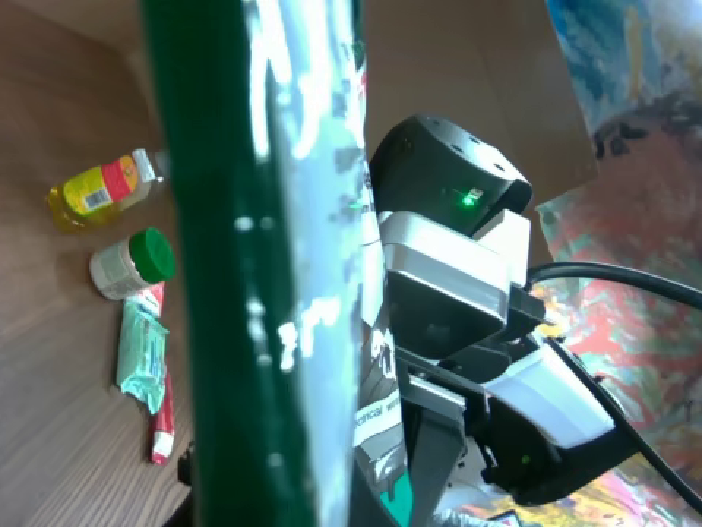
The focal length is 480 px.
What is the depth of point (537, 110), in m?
0.914
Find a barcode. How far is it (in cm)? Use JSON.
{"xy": [97, 198], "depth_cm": 52.2}
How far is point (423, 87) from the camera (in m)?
0.913
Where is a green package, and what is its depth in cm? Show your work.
Pixel: (142, 344)
Endpoints: (119, 354), (163, 358)
Span in the image = sqrt((163 - 119)^2 + (358 - 354)^2) = 44 px
Actual span: about 5.5 cm
Depth = focal length * actual span / span in the image = 480 * 5.5 / 44 = 60.0 cm
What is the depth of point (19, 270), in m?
0.446
